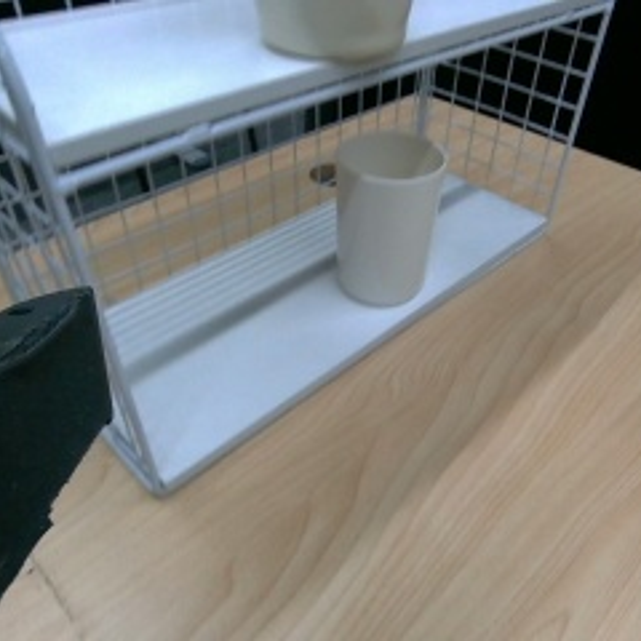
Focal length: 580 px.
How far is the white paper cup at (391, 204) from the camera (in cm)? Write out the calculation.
Physical span ≈ 11.9 cm
Edges: (391, 132), (391, 305)
Span in pixels = 305 - 132 = 173 px
Distance = focal length * physical span / span in pixels = 580 * 11.9 / 173 = 39.9 cm
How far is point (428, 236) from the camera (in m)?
0.392
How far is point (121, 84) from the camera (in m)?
0.228
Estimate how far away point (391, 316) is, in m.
0.410
